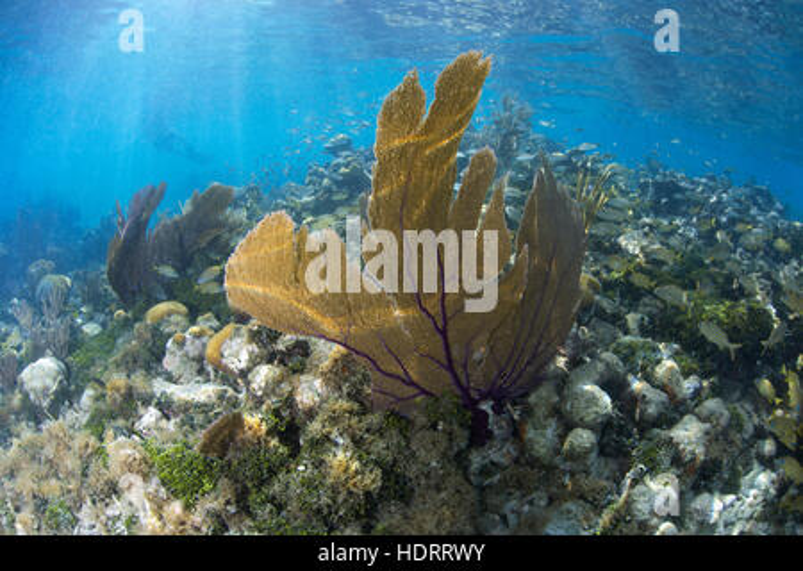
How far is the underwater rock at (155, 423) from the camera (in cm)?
379.5
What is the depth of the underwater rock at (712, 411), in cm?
342.6
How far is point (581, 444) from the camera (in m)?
2.83
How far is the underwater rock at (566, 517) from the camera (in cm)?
258.4
